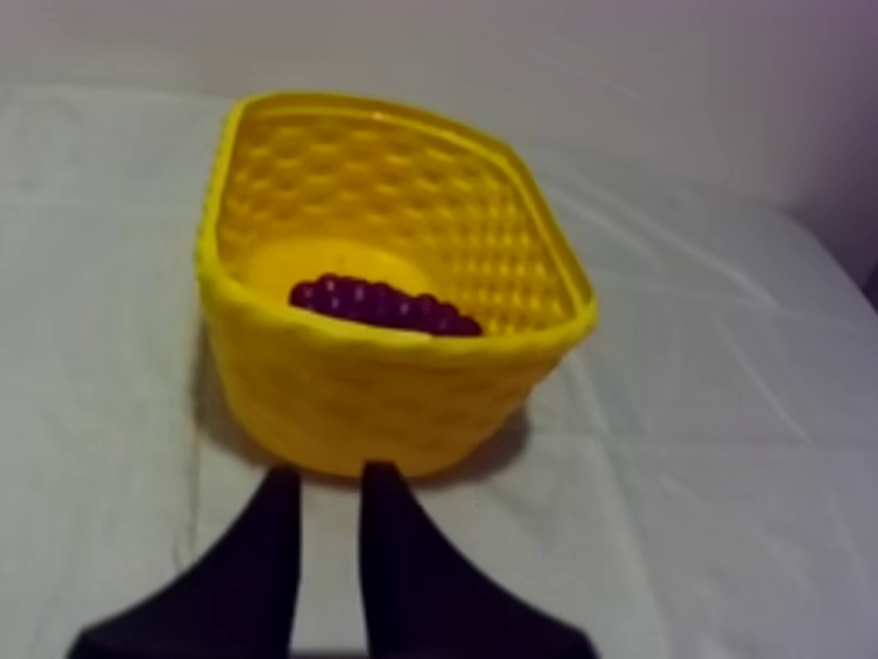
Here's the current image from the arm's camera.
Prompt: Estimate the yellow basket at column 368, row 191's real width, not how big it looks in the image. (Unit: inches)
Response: Best guess: 6.2 inches.

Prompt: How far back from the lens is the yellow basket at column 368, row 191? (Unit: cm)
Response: About 43.1 centimeters from the camera.

